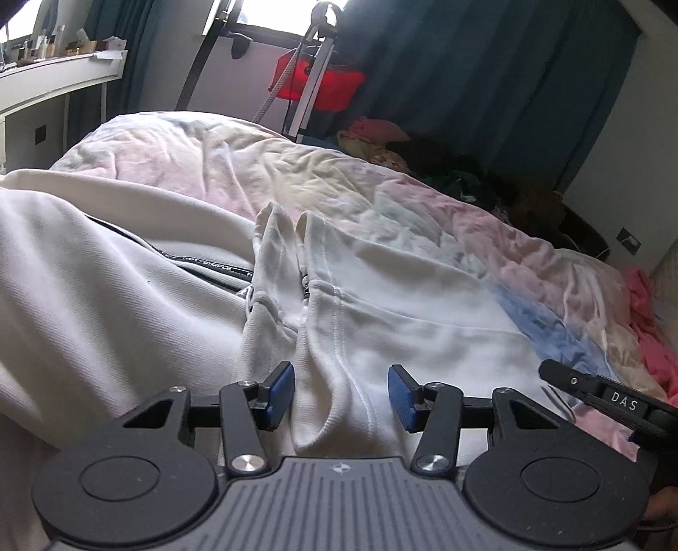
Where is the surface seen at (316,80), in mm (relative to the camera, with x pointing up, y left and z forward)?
(778, 86, 924)

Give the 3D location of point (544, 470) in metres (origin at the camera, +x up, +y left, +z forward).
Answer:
(-0.037, -0.045, 0.052)

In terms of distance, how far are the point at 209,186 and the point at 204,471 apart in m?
0.38

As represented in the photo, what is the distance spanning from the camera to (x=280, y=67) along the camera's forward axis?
1.04m

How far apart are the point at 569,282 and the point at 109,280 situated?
2.803ft

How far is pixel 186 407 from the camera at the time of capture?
85 mm

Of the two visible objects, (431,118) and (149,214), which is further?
(431,118)

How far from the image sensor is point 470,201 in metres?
1.23

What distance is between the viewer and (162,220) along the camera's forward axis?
0.798ft

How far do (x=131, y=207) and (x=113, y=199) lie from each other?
2.2 cm

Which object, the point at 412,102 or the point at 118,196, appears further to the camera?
the point at 412,102

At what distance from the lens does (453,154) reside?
4.592ft

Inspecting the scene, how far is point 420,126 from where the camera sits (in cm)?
142.4

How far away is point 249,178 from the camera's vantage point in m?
0.42

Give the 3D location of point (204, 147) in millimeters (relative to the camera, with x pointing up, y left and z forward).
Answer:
(235, 207, 412)

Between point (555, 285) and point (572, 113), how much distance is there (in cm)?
152.3

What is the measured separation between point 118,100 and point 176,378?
1.70 metres

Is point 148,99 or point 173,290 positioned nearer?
point 173,290

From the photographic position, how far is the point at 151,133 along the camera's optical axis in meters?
0.38

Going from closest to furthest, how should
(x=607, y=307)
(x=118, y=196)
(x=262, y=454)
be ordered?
1. (x=262, y=454)
2. (x=118, y=196)
3. (x=607, y=307)

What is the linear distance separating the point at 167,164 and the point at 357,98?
51.95 inches

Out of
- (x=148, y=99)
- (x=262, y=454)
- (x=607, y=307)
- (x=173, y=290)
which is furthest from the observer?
(x=148, y=99)

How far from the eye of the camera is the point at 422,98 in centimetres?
132.5
